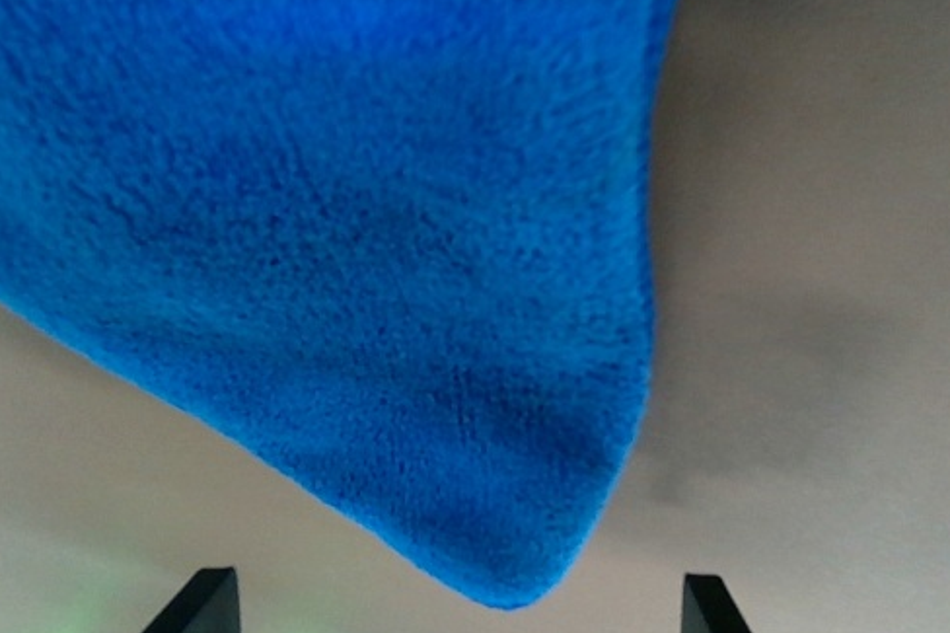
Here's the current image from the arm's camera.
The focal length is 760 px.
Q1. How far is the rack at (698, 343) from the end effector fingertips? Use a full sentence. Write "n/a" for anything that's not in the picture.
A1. n/a

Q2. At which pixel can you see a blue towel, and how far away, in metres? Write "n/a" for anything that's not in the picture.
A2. (279, 174), 0.110 meters

